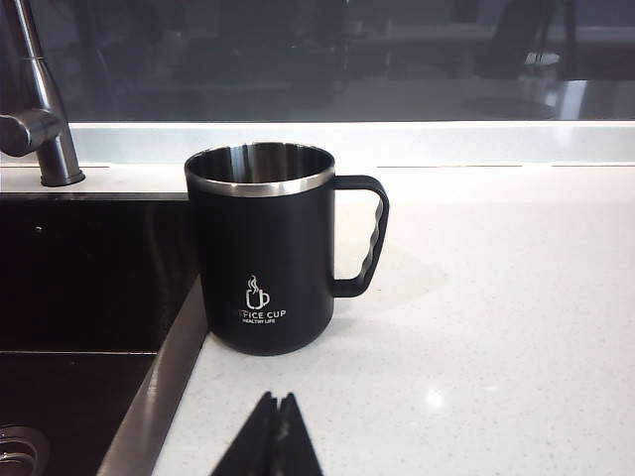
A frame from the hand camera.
Prompt: If the arm must grab whichever item is horizontally nearer the left edge of the image, which does it take, the handle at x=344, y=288 or the faucet?
A) the faucet B) the handle
Response: A

Prompt: From the camera's view, to catch the handle before it topples sideways into the faucet, put the support on its right or left side?
A) right B) left
Response: B

Prompt: With image rows numbered from the top starting at zero, is the row number of the handle larger than that of the mug?
A) yes B) no
Response: A

Prompt: Using screen coordinates where y increases downward, is the dy needed to move a cursor from the mug to the handle negative or positive?
A) positive B) negative
Response: A

Prompt: Making a collage where they overlap and the real depth order is kept, which of the faucet or the handle goes in front?
A) the handle B) the faucet
Response: A

